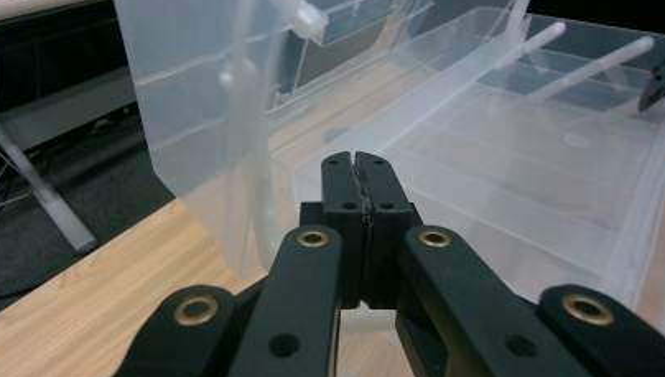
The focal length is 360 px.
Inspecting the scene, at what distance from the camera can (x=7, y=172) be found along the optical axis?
151.7 cm

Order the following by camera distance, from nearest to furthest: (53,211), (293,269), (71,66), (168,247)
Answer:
(293,269), (168,247), (53,211), (71,66)

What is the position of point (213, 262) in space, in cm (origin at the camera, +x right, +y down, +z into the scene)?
(-11.7, 7.2, 34.7)

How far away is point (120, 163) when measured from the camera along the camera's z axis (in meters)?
1.601

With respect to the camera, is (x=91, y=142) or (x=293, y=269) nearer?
(x=293, y=269)

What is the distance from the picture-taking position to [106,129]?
1.833 m

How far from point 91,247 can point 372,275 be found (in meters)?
1.429

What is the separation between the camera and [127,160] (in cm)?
162.1

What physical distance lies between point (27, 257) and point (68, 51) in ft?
2.918

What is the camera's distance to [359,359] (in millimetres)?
270

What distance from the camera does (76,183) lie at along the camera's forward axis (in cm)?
150.5

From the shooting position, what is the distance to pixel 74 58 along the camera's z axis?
154.6 cm

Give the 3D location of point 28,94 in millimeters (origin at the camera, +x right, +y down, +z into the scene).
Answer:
(-1238, -382, 1425)

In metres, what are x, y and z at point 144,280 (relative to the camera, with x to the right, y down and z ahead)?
(-0.178, 0.087, 0.334)

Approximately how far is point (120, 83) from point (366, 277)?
5.528 ft

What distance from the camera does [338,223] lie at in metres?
0.084

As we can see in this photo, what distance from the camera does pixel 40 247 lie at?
1.239 meters

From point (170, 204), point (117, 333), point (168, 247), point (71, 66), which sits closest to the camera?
point (117, 333)

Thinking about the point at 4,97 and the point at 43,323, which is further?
the point at 4,97

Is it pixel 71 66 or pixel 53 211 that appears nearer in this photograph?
pixel 53 211

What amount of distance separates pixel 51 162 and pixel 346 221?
2029 mm

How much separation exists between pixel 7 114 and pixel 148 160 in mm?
511

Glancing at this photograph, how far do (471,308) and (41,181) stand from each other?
66.69 inches
